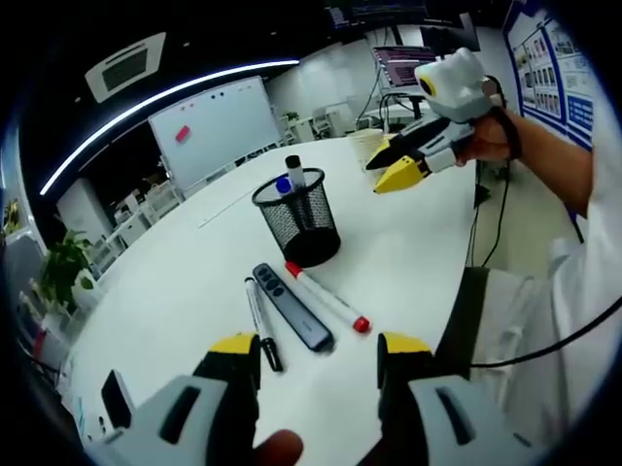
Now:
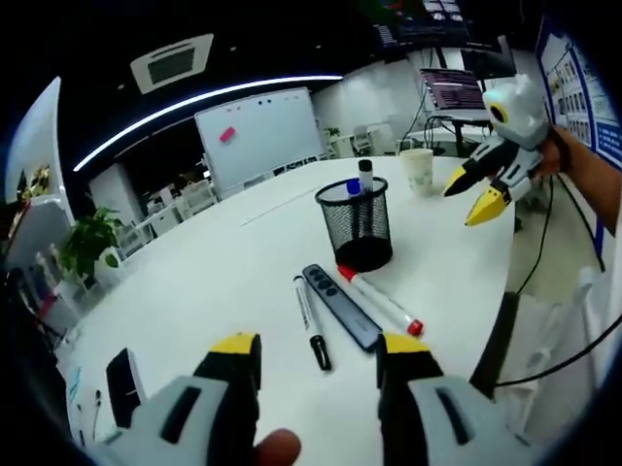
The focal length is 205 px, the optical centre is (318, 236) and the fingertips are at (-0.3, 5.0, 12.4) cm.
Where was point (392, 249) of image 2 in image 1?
[339, 239]
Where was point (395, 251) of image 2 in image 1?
[342, 242]
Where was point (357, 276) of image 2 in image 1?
[302, 273]
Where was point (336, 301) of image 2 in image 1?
[283, 301]
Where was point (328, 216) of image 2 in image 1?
[268, 217]
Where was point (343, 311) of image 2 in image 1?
[290, 311]
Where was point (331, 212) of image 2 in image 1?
[270, 212]
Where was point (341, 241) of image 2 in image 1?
[287, 237]
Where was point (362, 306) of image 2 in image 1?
[308, 305]
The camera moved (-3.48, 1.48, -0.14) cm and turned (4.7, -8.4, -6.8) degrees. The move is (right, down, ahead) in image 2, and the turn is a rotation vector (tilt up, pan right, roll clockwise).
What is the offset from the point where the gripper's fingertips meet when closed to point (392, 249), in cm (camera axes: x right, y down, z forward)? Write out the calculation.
Same point in image 1: (339, 239)
Lens distortion: too large to triangulate
Estimated depth ≈ 26.4 cm
Right of the camera ≈ 9.9 cm
Down from the camera ≈ 1.7 cm
Offset = (right, down, depth) - fingertips = (9.9, 1.7, 26.4) - (-0.3, 5.0, 12.4) = (10.2, -3.3, 14.0) cm
Between the fingers? no
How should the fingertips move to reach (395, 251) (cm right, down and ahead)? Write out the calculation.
Same point in image 1: (342, 242)
Lens distortion: too large to triangulate
Estimated depth ≈ 26.5 cm
Right of the camera ≈ 10.4 cm
Down from the camera ≈ 2.2 cm
Offset = (right, down, depth) - fingertips = (10.4, 2.2, 26.5) - (-0.3, 5.0, 12.4) = (10.7, -2.8, 14.1) cm
Between the fingers? no
